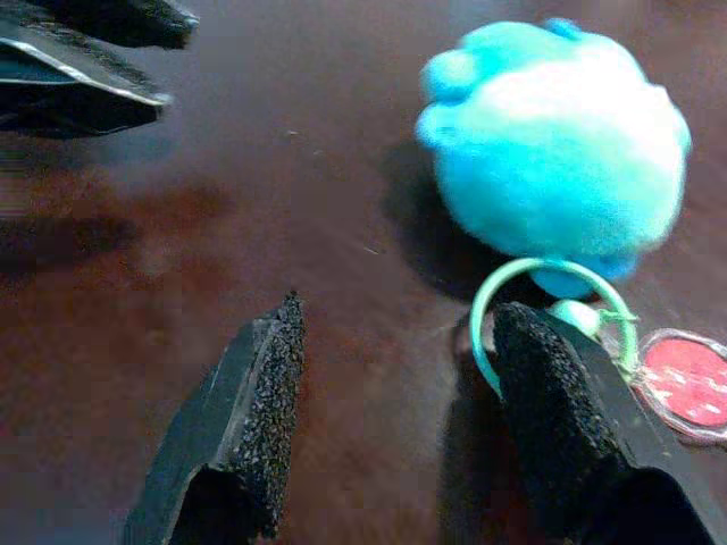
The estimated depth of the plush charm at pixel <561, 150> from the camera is 11.3 cm.
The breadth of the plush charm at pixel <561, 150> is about 7.0 cm.
